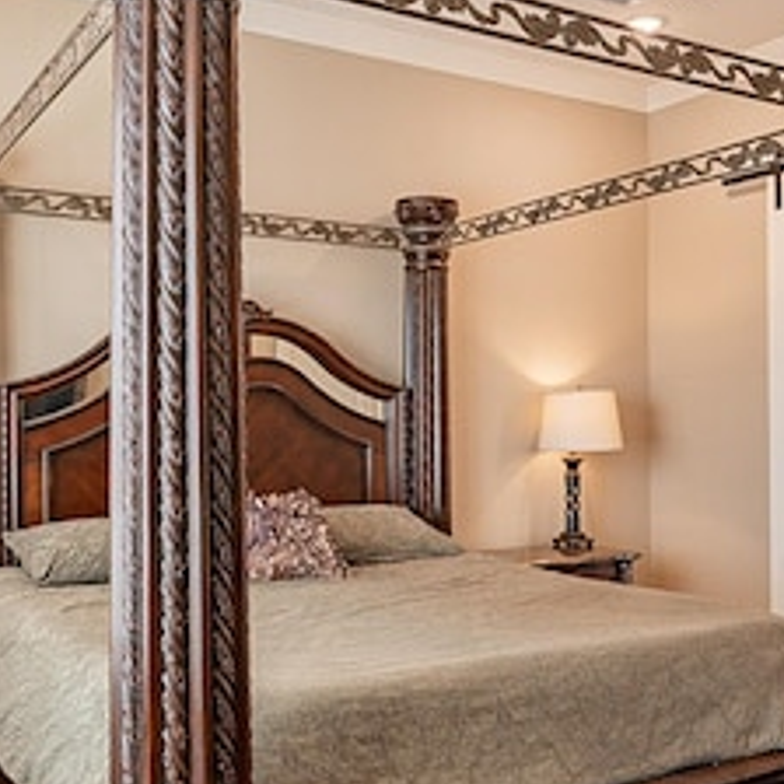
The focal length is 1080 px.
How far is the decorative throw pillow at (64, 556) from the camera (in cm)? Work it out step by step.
Endpoints: (5, 548), (112, 541)
True size ≈ 35.1 cm
Apparent size = √((112 - 5)² + (548 - 541)²) = 107 px
Distance from the camera = focal length × true size / apparent size = 1080 × 35.1 / 107 = 354.3 cm
